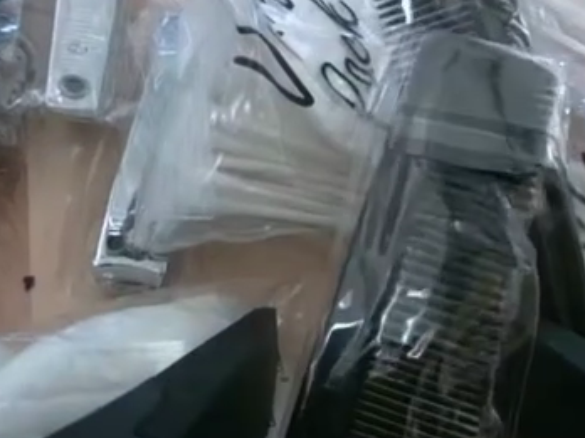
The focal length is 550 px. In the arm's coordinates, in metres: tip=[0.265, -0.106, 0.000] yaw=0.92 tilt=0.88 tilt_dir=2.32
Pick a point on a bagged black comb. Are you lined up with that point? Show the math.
Bagged black comb: pixel (437, 245)
Where the gripper would land if lowered vertically: (398, 327)
Gap right in the image ≈ -0.001 m
Gap up in the image ≈ 0.004 m
Image right, in the arm's axes = (cos(yaw), sin(yaw)) = (cos(0.92), sin(0.92)) = (0.606, 0.796)
Image up, in the arm's axes = (-sin(yaw), cos(yaw)) = (-0.796, 0.606)
Move = gap right * image right + gap up * image up = -0.001 * (0.606, 0.796) + 0.004 * (-0.796, 0.606) = (-0.004, 0.002) m
Target = tip + move = (0.265, -0.106) + (-0.004, 0.002) = (0.261, -0.104) m
Distance to move = sqrt((-0.004)^2 + 0.002^2) = 0.004 m
Lined up (within 0.02 m)? 0.004 < 0.02, so yes
